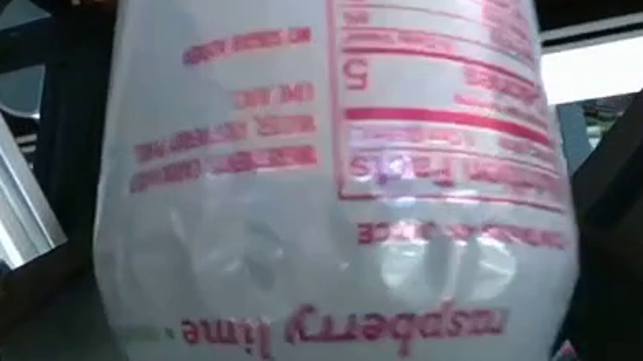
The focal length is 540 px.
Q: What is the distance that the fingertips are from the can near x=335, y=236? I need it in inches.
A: About 2.0in
